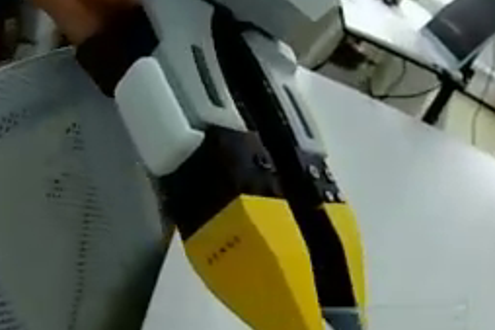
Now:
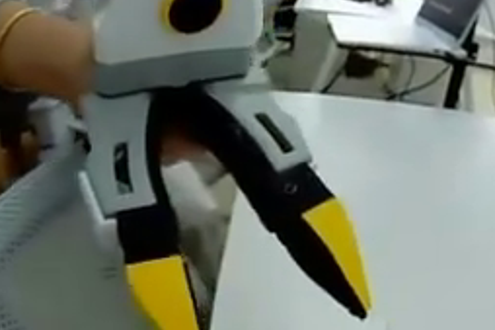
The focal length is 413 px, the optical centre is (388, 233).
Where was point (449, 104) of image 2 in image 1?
[427, 119]
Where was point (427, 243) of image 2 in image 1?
[382, 247]
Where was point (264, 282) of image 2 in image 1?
hidden
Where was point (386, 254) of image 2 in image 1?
hidden
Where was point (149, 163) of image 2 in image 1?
moved
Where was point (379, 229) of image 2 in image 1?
hidden
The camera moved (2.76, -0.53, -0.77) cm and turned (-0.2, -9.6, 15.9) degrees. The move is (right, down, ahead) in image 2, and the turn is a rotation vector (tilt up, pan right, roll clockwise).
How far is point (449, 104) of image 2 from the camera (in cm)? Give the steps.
Match in image 1: (427, 119)
Lens distortion: too large to triangulate
Estimated depth ≈ 100.7 cm
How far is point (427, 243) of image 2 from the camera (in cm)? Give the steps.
Match in image 1: (382, 247)
Lens distortion: small
Corrected for the turn = (382, 247) rotated by (0.2, 9.6, -15.9) degrees = (455, 237)
Shift in x = 455 - 427 = 28 px
Pixels from centre = 455 - 388 = 67 px
Depth = (focal length × move right - pixels from centre × move ahead) / shift = (413 × 2.76 - 67 × (-0.77)) / 28 = (1139.88 - (-51.59)) / 28 = 1191.47 / 28 = 42.6 cm
